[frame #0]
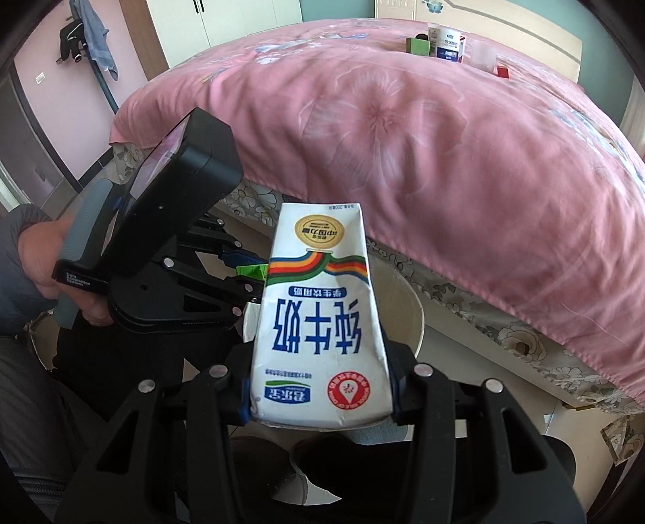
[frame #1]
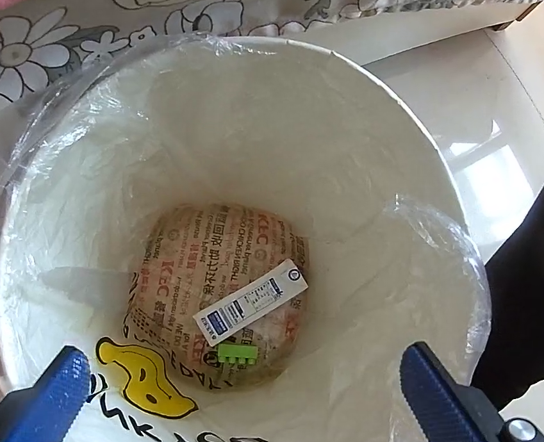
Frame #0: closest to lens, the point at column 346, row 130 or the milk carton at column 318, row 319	the milk carton at column 318, row 319
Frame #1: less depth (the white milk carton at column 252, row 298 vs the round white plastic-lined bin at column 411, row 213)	the round white plastic-lined bin
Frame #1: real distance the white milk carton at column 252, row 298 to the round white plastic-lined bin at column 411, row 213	9.4 inches
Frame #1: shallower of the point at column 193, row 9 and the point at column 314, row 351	the point at column 193, row 9
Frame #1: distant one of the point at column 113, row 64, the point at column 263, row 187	the point at column 263, row 187
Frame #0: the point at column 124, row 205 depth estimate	3.4 inches
